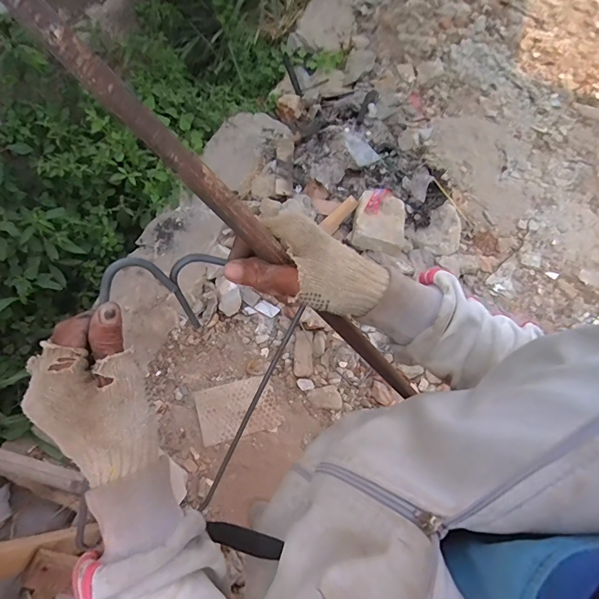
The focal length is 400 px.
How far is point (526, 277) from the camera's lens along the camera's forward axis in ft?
5.984

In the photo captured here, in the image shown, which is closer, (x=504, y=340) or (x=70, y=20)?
(x=504, y=340)

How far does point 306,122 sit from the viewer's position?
2187mm

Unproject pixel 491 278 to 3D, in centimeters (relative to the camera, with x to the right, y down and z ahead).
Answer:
(82.8, -9.0, 173.6)

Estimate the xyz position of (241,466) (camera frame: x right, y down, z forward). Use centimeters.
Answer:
(-19.6, 55.9, 134.9)

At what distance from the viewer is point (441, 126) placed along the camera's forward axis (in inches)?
84.25

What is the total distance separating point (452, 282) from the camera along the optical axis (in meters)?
0.373

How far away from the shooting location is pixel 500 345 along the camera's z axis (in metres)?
0.370

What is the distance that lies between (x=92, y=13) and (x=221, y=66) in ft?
2.481

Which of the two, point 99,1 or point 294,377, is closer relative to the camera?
point 294,377

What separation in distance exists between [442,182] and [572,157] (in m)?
0.985

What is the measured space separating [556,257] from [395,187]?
87.1cm

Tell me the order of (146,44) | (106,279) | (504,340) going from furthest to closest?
1. (146,44)
2. (504,340)
3. (106,279)

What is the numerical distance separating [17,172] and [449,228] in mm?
1836

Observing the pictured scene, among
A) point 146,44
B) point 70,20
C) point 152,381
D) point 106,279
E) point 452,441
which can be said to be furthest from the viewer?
point 146,44

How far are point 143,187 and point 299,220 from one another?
1784 millimetres

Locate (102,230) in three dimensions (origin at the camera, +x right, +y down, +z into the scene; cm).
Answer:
(-90.7, -31.7, 185.8)

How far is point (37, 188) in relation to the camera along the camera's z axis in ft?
5.616

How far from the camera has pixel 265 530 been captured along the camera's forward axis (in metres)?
0.429

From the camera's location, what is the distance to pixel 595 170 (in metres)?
2.304

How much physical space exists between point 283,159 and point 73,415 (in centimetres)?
173.9

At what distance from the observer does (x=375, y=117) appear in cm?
192.8

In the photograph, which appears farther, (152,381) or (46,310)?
(46,310)
